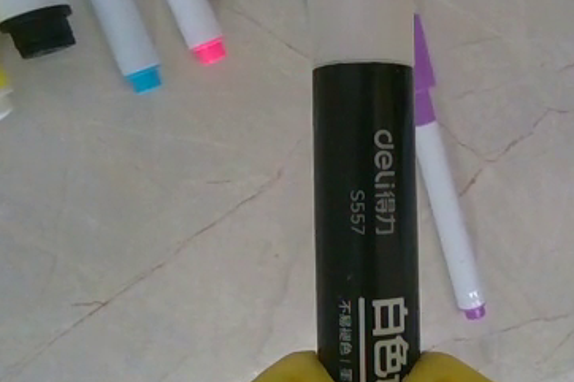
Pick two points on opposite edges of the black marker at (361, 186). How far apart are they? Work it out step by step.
Physical size ≈ 1.4 cm
Endpoints: (316, 188), (416, 184)
Size in the image = sqrt((416 - 316)^2 + (188 - 184)^2) = 100 px
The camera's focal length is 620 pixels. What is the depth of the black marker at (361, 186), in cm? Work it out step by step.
Distance from the camera = focal length * physical size / size in the image = 620 * 1.4 / 100 = 8.7 cm
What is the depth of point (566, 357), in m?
0.252
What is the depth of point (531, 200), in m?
0.238
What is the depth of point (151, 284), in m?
0.172
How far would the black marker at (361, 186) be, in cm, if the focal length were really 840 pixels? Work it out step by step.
Distance from the camera = focal length * physical size / size in the image = 840 * 1.4 / 100 = 11.8 cm
